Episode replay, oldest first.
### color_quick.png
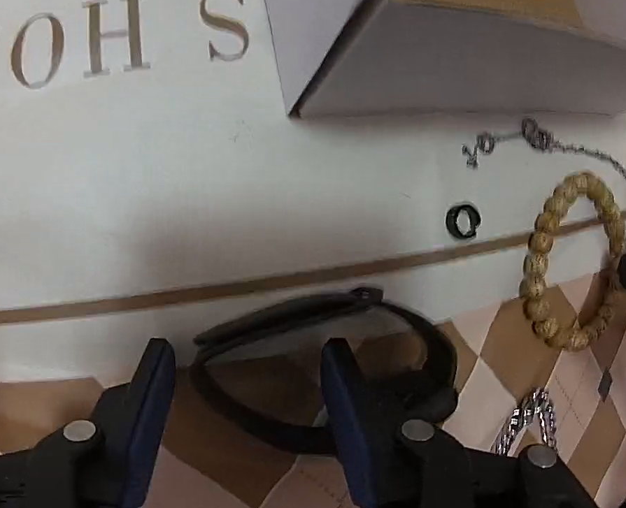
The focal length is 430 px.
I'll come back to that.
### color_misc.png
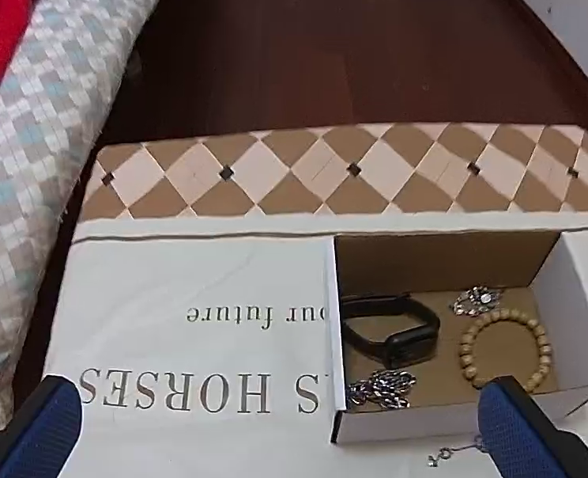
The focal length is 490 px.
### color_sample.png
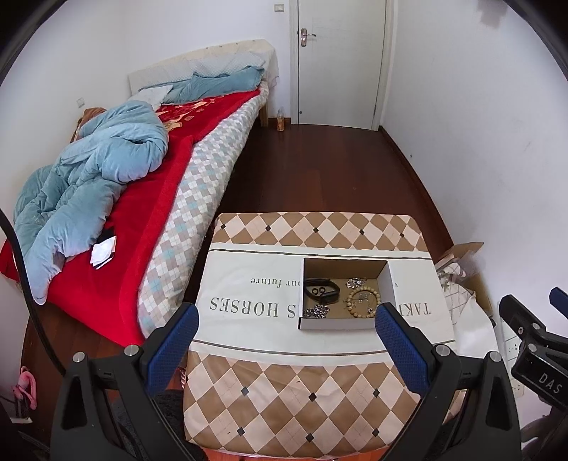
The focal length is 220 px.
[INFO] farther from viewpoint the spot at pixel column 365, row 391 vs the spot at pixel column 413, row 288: The spot at pixel column 413, row 288.
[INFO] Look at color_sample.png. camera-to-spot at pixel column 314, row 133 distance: 74.8 inches.
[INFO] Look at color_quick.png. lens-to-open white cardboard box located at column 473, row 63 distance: 3.9 inches.
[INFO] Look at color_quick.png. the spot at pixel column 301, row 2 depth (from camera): 3.7 inches.
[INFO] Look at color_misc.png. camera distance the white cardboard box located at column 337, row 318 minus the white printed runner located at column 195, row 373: -2.1 inches.
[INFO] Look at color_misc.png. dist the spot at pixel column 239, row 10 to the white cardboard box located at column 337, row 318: 62.5 inches.
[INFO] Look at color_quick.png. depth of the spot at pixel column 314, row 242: 5.2 inches.
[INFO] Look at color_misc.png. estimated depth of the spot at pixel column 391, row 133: 19.1 inches.
